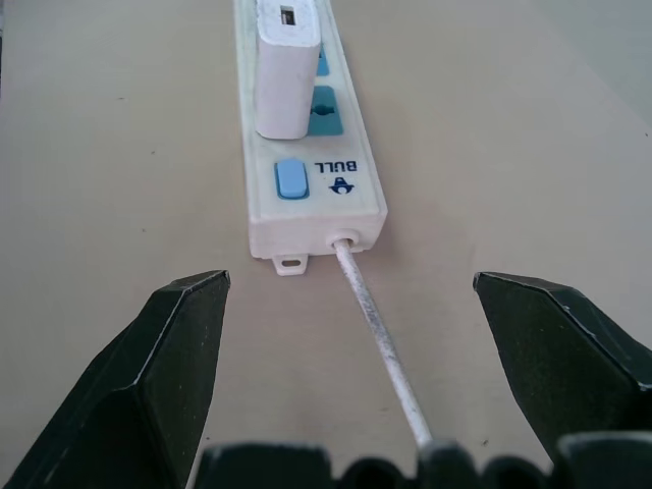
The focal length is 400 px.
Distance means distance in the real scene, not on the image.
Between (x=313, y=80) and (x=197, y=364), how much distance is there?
4.54 inches

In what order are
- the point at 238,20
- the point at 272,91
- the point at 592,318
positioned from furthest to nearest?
the point at 238,20 → the point at 272,91 → the point at 592,318

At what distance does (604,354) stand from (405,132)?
0.638 feet

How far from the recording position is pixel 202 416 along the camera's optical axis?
7.8 centimetres

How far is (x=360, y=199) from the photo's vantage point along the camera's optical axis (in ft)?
0.543

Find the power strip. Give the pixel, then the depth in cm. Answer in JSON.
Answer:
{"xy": [317, 204], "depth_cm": 16.1}

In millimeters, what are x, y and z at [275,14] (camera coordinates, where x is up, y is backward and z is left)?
(82, -144, 17)

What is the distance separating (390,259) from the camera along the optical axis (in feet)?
0.627

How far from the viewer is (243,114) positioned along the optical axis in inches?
7.19

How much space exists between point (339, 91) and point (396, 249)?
82 mm

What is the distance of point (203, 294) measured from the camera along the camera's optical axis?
0.268 ft

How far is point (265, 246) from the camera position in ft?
0.553

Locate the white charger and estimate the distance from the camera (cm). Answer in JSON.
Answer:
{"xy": [283, 74], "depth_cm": 14.7}

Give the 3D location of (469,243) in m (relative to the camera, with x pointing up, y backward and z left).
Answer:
(0.000, -0.203, -0.074)

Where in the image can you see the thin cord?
[379, 337]

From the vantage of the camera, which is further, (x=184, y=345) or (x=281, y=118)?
(x=281, y=118)

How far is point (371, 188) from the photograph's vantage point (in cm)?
16.9

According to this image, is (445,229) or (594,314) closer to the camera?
(594,314)

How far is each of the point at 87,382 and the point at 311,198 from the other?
114mm

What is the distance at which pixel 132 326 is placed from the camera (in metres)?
0.066
